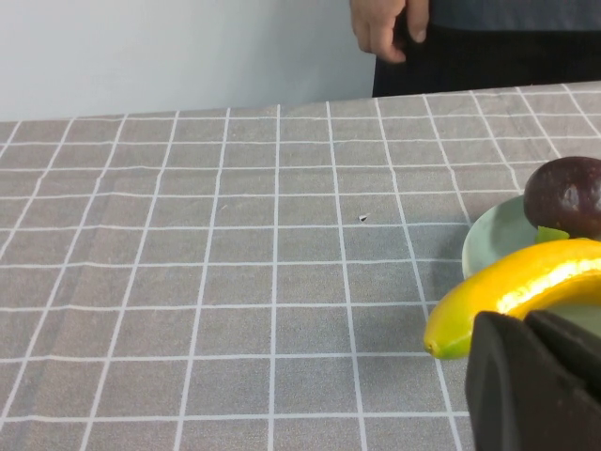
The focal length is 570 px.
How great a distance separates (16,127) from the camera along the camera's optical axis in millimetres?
554

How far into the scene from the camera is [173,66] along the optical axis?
81.7 cm

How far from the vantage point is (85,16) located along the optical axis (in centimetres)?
75.3

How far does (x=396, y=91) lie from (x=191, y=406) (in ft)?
1.65

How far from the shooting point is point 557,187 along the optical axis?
379mm

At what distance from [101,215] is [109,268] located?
6.3 cm

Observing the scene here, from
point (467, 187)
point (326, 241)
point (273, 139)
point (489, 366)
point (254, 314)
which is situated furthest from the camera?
point (273, 139)

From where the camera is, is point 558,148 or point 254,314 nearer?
point 254,314

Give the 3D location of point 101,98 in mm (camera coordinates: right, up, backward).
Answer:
(-281, 202, -827)

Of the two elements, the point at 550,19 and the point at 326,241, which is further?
the point at 550,19

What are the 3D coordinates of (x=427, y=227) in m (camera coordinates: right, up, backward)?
(0.099, 0.008, -0.433)

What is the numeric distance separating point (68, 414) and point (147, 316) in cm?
7.7

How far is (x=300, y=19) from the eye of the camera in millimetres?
805

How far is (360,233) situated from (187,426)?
191 millimetres

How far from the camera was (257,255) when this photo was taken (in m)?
0.41

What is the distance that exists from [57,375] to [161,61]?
577mm

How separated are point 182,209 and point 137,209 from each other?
0.04 meters

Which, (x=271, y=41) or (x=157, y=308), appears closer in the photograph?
(x=157, y=308)

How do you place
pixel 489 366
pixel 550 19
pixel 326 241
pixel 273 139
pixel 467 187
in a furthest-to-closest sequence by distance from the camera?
1. pixel 550 19
2. pixel 273 139
3. pixel 467 187
4. pixel 326 241
5. pixel 489 366

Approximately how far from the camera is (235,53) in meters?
0.82

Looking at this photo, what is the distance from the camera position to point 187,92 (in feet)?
2.78

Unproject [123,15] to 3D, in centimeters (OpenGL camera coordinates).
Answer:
(-23.0, 29.6, -76.1)

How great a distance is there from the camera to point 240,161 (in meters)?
0.51
